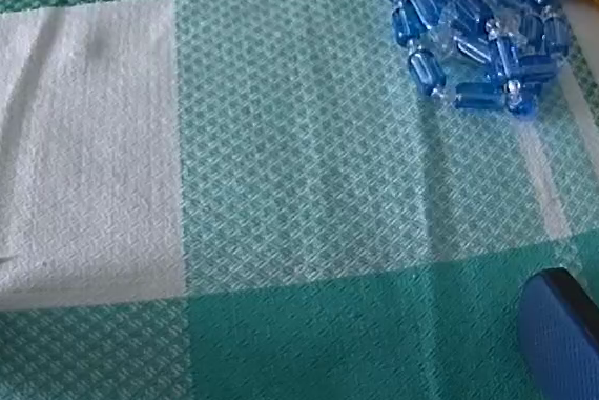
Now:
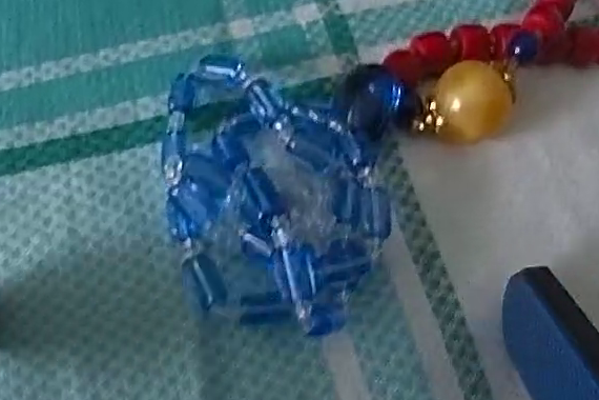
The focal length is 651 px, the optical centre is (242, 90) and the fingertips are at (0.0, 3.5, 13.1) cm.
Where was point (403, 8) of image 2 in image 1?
out of view
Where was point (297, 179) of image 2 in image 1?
[496, 7]
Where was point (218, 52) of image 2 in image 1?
out of view
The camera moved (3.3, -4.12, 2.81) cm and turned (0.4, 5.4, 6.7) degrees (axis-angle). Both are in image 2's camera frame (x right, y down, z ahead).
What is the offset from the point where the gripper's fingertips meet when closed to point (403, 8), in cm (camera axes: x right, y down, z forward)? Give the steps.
In image 1: out of view, so can't triangulate
Depth: about 15.7 cm
Right of the camera = (x - centre x) * depth / focal length = (403 - 242) * 15.7 / 651 = 3.9 cm
Down from the camera = (y - centre y) * depth / focal length = (8 - 90) * 15.7 / 651 = -2.0 cm
From the fingertips = (right, down, depth) - fingertips = (3.9, -2.0, 15.7) - (0.0, 3.5, 13.1) = (3.9, -5.5, 2.6) cm
Would the fingertips close on that exact spot? no
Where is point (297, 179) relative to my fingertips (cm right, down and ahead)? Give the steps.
In image 1: (496, 7)
Lens distortion: significant, but it mostly cancels in the depth
With the camera's turn undone = (496, 7) rotated by (-0.4, -5.4, -6.7) degrees = (417, -11)
Parallax in y = -11 - 179 = -190 px
Pixels from centre = -11 - 90 = -101 px
Depth = (focal length * move down - pixels from centre * move ahead) / parallax = (651 * (-4.12) - (-101) * 2.81) / (-190) = (-2682.12 - (-283.81)) / (-190) = -2398.31 / (-190) = 12.6 cm
Right of the camera = (x - centre x) * depth / focal length = (297 - 242) * 12.6 / 651 = 1.1 cm
Down from the camera = (y - centre y) * depth / focal length = (179 - 90) * 12.6 / 651 = 1.7 cm
From the fingertips = (right, down, depth) - fingertips = (1.1, 1.7, 12.6) - (0.0, 3.5, 13.1) = (1.1, -1.8, -0.5) cm
Would the fingertips close on that exact spot? no
